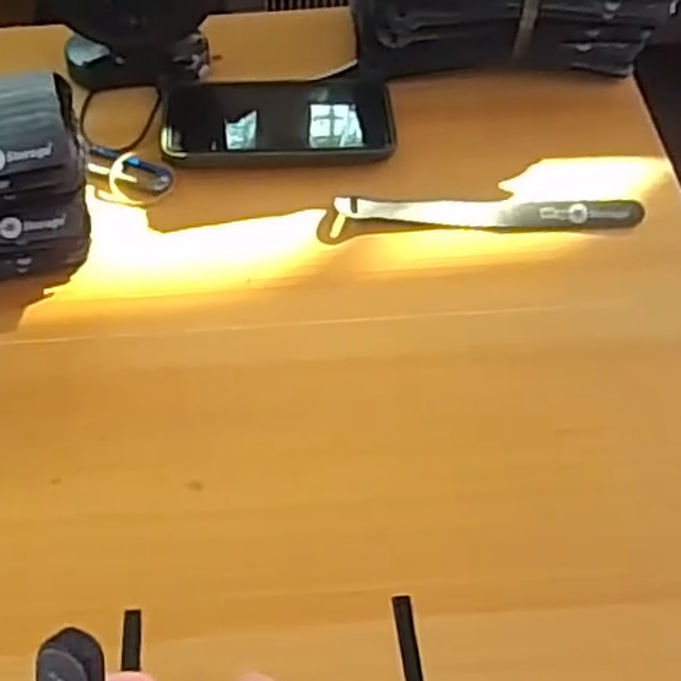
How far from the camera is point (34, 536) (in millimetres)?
506

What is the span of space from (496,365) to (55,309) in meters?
0.279

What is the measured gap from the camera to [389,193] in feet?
2.020

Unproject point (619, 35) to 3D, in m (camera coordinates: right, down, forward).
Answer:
(0.197, -0.222, 0.649)

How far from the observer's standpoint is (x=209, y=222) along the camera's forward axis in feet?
1.928

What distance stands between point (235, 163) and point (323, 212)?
78 millimetres

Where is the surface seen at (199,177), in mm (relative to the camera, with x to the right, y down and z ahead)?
(-101, -116, 604)

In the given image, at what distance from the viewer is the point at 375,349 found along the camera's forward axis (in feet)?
1.848

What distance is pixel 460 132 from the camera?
656 mm

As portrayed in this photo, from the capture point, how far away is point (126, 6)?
2.014 feet

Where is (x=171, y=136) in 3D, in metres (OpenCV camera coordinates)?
(-0.120, -0.145, 0.599)

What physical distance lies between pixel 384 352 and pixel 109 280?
18.3cm

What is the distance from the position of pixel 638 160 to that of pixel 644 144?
0.034 m

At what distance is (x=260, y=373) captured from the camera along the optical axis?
0.550 m

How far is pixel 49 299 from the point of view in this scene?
548 mm

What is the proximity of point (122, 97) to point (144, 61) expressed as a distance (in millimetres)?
32

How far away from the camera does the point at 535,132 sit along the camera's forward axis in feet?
2.157

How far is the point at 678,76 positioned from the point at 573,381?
102.5 centimetres
